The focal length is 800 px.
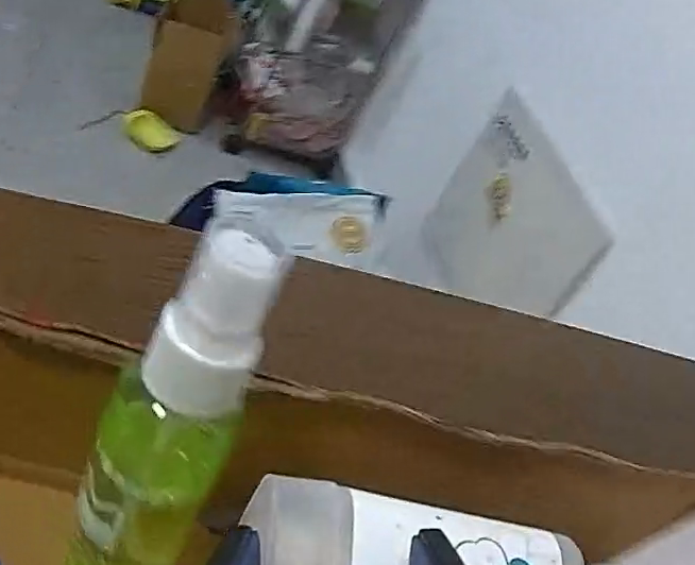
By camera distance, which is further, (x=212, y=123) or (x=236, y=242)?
(x=212, y=123)

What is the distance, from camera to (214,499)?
0.790ft

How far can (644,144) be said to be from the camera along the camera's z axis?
3.337 feet

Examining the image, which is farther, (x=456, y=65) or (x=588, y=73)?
(x=456, y=65)

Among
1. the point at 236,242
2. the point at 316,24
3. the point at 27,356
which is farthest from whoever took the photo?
the point at 316,24

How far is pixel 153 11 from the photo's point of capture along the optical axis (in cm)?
236.9

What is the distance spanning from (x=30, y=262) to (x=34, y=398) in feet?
0.36

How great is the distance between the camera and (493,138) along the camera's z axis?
134.4 cm

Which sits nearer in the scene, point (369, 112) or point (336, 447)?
point (336, 447)

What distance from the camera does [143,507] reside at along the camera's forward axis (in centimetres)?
17.9

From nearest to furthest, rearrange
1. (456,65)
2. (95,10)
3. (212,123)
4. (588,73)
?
1. (588,73)
2. (456,65)
3. (212,123)
4. (95,10)

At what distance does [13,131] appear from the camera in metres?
1.66

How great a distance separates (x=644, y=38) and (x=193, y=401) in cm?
107.3

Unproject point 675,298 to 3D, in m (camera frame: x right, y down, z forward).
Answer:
(0.395, 0.015, 0.903)

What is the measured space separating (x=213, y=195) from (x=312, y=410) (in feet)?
3.74

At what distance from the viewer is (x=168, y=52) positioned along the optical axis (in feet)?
5.94

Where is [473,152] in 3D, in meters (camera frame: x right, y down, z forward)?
(0.223, -0.233, 1.391)

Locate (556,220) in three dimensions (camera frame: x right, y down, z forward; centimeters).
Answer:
(30.6, -9.4, 114.3)

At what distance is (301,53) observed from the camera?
6.053ft

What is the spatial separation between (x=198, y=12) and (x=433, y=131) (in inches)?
32.13

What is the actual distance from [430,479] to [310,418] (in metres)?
0.05

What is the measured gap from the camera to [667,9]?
1022 mm

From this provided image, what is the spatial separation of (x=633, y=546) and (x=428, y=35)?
1.55 m
